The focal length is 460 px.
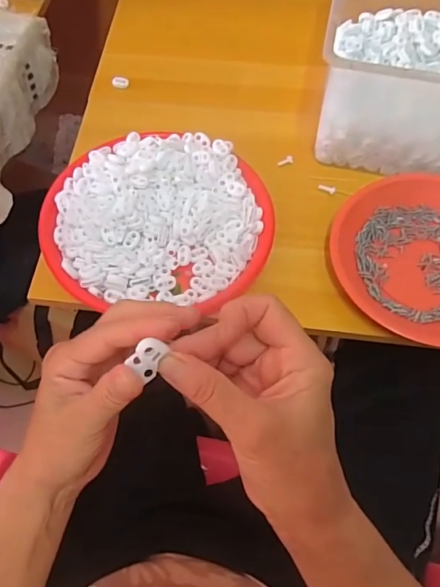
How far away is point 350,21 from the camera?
0.633 m

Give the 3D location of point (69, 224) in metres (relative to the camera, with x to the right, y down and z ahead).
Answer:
(-0.157, -0.072, 0.463)

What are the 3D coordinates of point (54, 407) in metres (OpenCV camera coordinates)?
(-0.098, 0.067, 0.259)

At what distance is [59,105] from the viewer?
105.2cm

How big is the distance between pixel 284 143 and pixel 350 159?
0.081 metres

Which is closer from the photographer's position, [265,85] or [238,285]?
[238,285]

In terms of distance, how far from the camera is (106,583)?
1.114ft

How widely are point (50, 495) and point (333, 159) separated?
460mm

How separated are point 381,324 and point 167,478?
0.839 feet

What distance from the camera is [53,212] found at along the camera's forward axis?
1.554 ft

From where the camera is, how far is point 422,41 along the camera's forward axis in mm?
596

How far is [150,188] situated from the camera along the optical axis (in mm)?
486

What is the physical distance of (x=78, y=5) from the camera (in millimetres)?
907

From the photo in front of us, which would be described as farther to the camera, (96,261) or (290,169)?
(290,169)

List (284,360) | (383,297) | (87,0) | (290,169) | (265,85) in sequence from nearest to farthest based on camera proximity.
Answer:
(284,360) → (383,297) → (290,169) → (265,85) → (87,0)

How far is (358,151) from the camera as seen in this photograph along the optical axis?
533 mm

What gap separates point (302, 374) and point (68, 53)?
0.986 meters

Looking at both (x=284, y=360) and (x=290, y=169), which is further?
(x=290, y=169)

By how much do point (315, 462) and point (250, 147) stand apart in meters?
0.431

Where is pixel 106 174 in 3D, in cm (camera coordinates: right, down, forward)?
(-12.2, -12.6, 47.8)

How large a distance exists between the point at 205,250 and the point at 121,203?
0.328 ft

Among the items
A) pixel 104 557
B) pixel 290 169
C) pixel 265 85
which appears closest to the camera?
pixel 104 557

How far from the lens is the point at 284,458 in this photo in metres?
0.226
